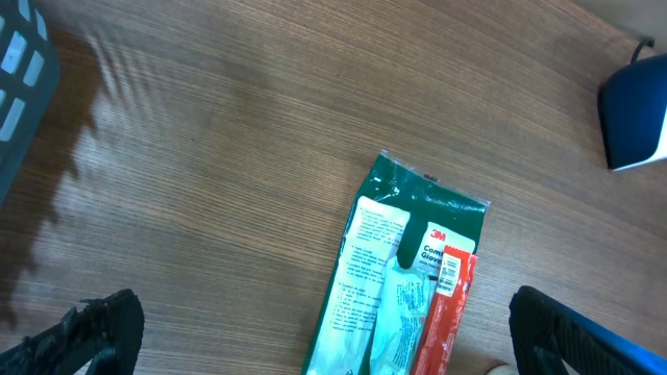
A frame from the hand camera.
Lining my fingers up with the package seen at (460, 260) takes a sideways move of 0.12 meters right.
Lining my fingers up with the green packet takes a sideways move of 0.07 meters right.
Projected onto the approach axis, the distance from the fingertips to the package seen at (460, 260) comes to 0.19 meters.
Relative to the camera, the green packet sits at a depth of 0.32 meters.
